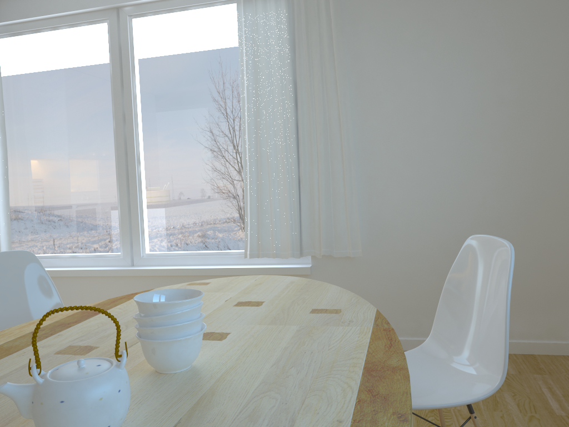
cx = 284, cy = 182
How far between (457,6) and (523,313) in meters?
1.90

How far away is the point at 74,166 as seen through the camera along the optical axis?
3.79 meters

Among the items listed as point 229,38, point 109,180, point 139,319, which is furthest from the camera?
point 109,180

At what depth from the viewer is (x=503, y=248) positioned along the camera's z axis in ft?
5.04

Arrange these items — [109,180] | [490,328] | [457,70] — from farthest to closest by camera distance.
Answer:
[109,180]
[457,70]
[490,328]

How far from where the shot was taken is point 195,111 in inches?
139

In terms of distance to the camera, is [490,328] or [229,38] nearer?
[490,328]

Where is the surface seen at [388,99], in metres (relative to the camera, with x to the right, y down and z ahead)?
(0.66, -0.53, 3.12)

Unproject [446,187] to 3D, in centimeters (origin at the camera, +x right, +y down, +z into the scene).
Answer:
(100, 3, 304)

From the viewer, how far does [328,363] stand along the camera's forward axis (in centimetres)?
105

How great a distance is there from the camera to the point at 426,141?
307cm

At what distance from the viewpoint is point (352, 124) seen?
125 inches

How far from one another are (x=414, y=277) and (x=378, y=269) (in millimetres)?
227

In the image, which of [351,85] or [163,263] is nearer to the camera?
[351,85]

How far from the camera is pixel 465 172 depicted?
3.01 m

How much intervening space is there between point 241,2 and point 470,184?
6.18 feet

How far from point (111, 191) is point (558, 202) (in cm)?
303

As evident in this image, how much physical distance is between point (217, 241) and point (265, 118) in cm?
96

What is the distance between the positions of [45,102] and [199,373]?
3433 mm

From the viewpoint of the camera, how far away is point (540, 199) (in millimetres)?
2914

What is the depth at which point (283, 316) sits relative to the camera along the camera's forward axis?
4.68ft

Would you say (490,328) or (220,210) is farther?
(220,210)

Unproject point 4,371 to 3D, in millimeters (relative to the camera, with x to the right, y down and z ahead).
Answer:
(-631, 426, 1107)
